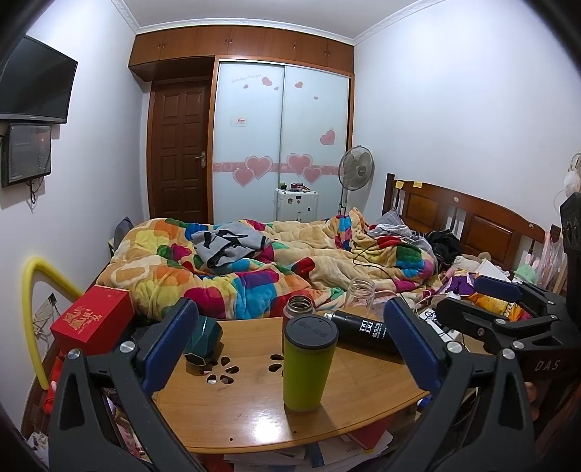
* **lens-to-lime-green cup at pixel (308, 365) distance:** 0.23 m
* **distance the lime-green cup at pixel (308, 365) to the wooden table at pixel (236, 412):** 0.18 m
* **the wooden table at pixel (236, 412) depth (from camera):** 0.27 m
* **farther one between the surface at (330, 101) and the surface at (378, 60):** the surface at (330, 101)
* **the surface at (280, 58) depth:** 1.83 m
